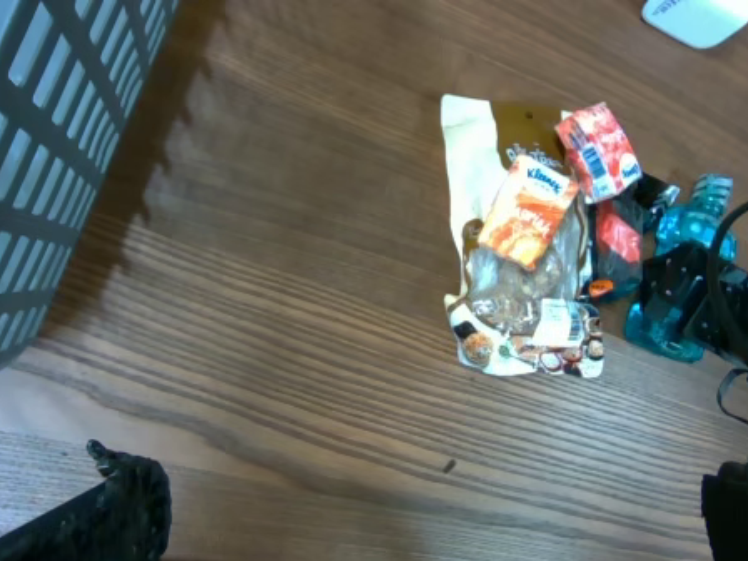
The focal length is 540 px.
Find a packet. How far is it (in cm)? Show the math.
Position in the image: (603, 161)
Opposite edges: (579, 110), (619, 193)
Size in the image = sqrt((619 - 579)^2 + (193 - 110)^2) = 92 px
Real size: about 7.4 cm
Depth = focal length * real size / size in the image = 540 * 7.4 / 92 = 43.4 cm
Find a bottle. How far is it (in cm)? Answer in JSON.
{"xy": [690, 224], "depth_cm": 47.9}
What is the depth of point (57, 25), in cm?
18.0
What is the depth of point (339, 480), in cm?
41.4
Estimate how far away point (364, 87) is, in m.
0.416
